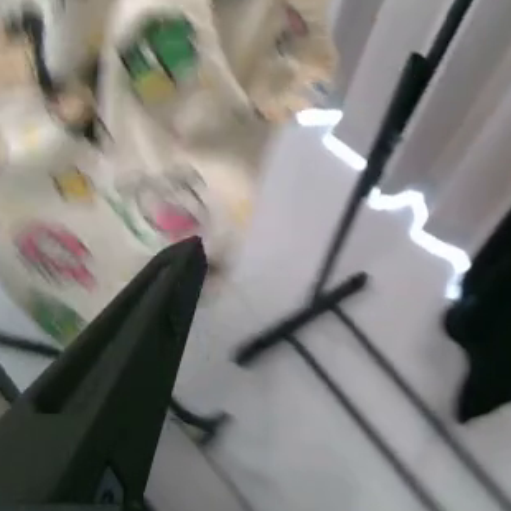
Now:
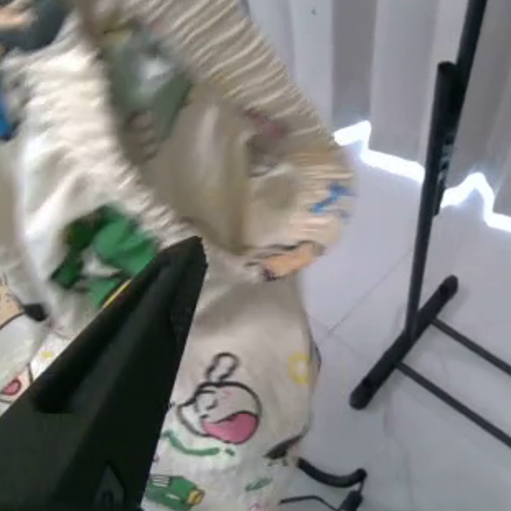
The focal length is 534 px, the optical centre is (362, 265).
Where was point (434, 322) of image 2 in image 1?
[334, 307]
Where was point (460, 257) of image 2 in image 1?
[378, 260]
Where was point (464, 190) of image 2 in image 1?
[398, 201]
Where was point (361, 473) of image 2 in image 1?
[223, 418]
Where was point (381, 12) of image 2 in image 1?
[376, 15]
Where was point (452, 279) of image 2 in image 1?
[363, 275]
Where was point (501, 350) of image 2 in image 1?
[388, 350]
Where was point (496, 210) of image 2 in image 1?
[425, 228]
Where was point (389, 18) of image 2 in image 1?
[382, 23]
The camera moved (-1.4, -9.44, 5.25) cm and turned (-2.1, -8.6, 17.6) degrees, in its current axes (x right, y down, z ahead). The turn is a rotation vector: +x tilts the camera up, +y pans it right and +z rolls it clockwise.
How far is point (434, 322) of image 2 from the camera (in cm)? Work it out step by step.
Same point in image 1: (334, 307)
Lens distortion: small
With the camera's turn undone = (334, 307) rotated by (2.1, 8.6, -17.6) degrees = (424, 282)
Disparity in y = 282 - 322 = -40 px
Pixels from centre = 282 - 265 = 17 px
Depth = (focal length * move down - pixels from centre * move ahead) / disparity = (534 * (-9.44) - 17 * 5.25) / (-40) = (-5040.96 - 89.25) / (-40) = -5130.21 / (-40) = 128.3 cm
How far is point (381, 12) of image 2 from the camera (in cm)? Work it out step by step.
Same point in image 1: (376, 15)
Lens distortion: small
With the camera's turn undone = (376, 15) rotated by (2.1, 8.6, -17.6) degrees = (375, -15)
Disparity in y = -15 - 12 = -27 px
Pixels from centre = -15 - 265 = -280 px
Depth = (focal length * move down - pixels from centre * move ahead) / disparity = (534 * (-9.44) - (-280) * 5.25) / (-27) = (-5040.96 - (-1470)) / (-27) = -3570.96 / (-27) = 132.3 cm
